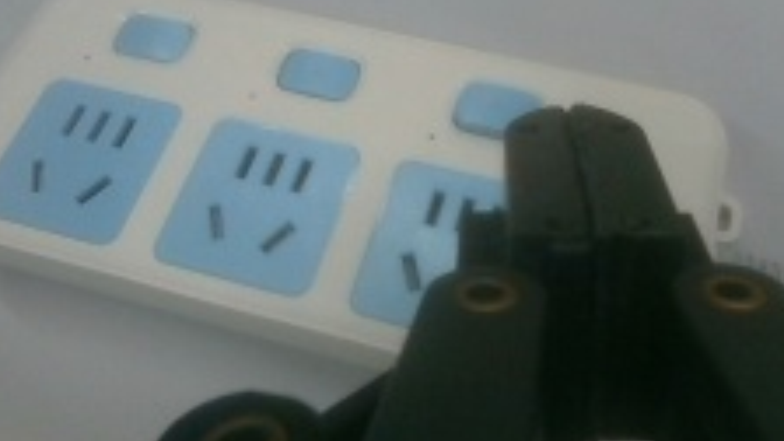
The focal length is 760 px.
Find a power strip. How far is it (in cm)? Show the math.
Pixel: (218, 159)
Edge pixels: (300, 345), (367, 30)
Apparent size = √((367 − 300)² + (345 − 30)²) = 322 px
Actual size ≈ 7.2 cm
Distance = focal length × actual size / apparent size = 760 × 7.2 / 322 = 17.0 cm
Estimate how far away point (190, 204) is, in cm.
15.9
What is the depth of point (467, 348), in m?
0.067
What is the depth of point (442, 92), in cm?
17.2
